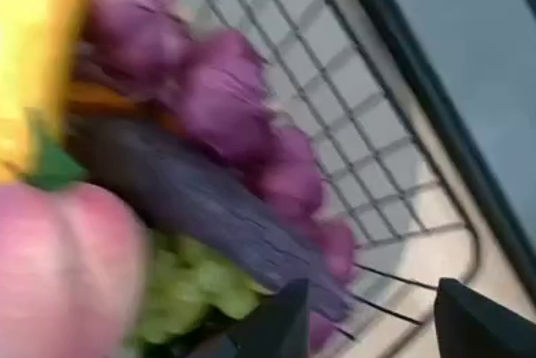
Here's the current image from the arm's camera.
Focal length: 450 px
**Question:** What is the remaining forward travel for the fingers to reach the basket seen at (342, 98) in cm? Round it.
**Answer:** 27

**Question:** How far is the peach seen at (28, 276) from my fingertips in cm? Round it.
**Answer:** 12

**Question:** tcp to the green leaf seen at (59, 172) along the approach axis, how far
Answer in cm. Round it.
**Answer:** 7

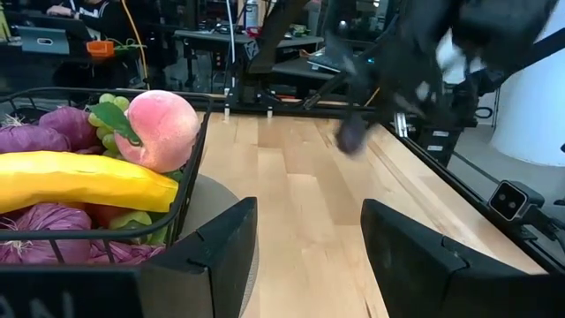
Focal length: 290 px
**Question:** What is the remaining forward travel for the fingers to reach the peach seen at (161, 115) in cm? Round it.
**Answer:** 16

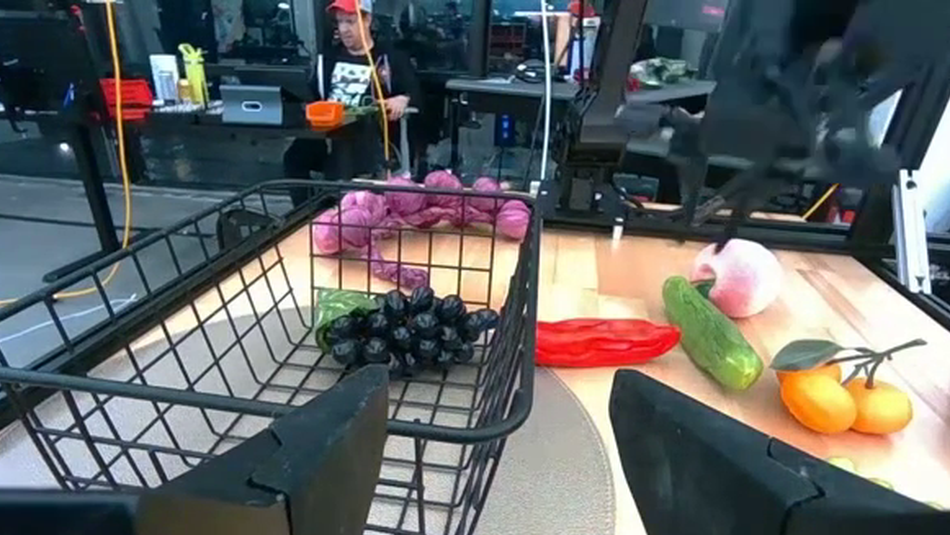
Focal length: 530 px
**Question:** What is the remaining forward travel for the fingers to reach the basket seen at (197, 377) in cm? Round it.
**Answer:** 25

